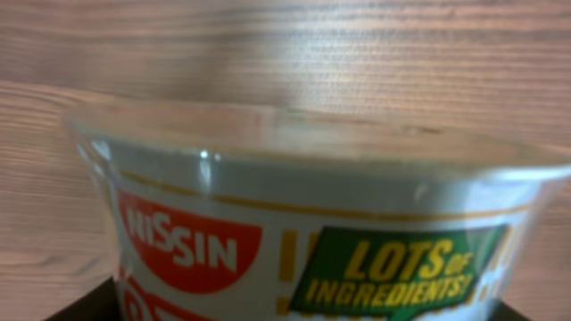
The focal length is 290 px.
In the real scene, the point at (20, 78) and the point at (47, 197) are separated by 104 mm, point to point.
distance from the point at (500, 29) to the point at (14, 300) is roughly 530 mm
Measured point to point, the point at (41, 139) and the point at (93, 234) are 97 mm apart.
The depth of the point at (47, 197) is 260 mm.
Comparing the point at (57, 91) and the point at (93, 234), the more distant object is the point at (93, 234).
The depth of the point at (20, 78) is 227 mm.
